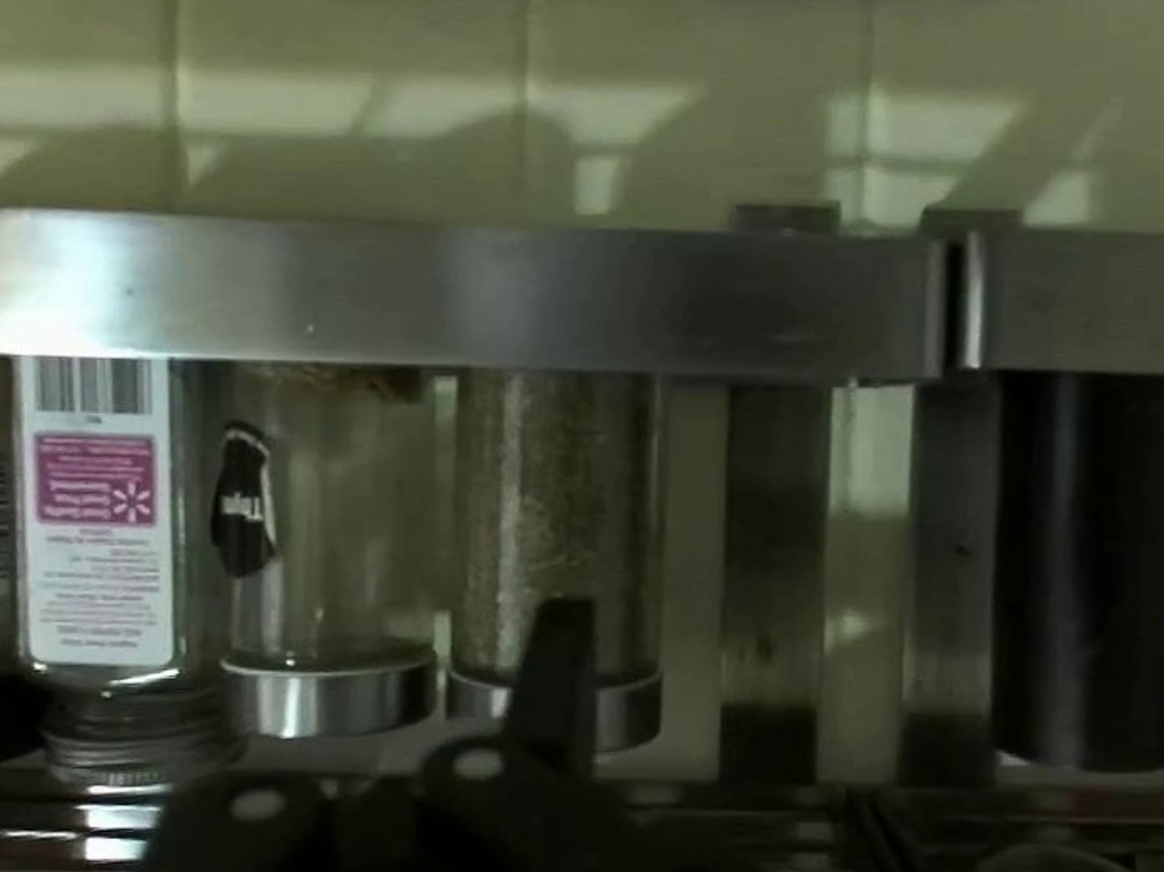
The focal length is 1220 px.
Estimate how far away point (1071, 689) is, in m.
0.246
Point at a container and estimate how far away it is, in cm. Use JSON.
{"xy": [557, 429], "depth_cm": 23.8}
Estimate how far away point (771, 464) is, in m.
0.307
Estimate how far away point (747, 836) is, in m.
0.286
